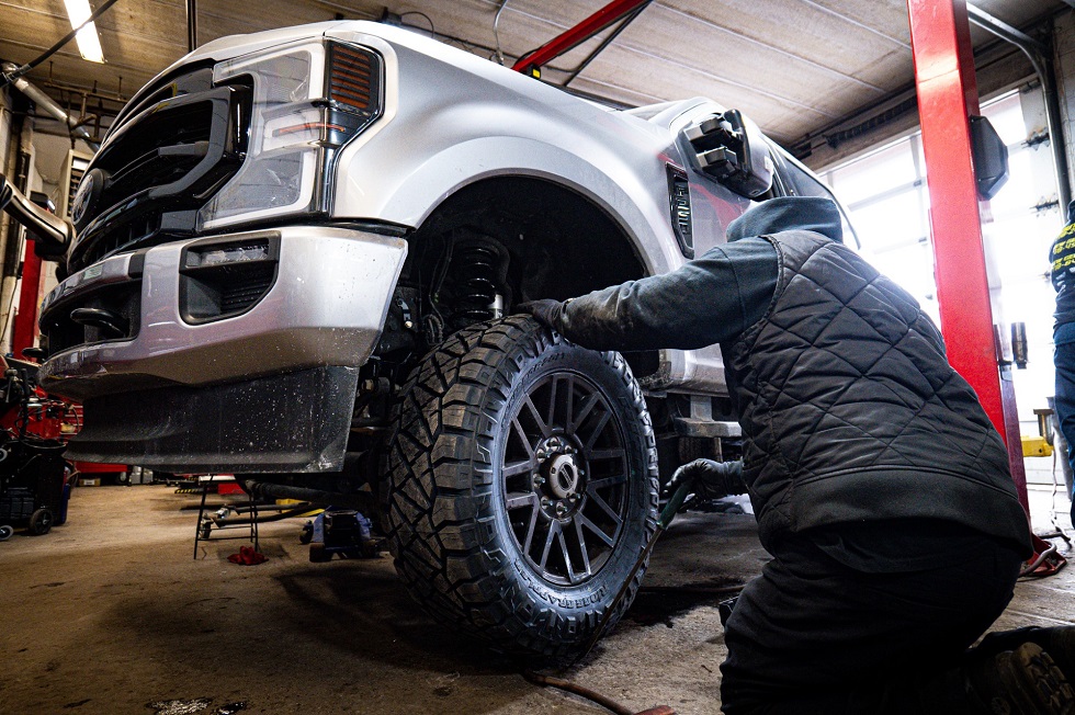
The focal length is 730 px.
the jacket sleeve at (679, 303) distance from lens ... 5.3 ft.
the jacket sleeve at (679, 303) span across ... 0.6 ft.
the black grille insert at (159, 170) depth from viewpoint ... 6.3 ft.
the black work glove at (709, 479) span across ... 0.4 ft.
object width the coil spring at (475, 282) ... 0.4 ft.
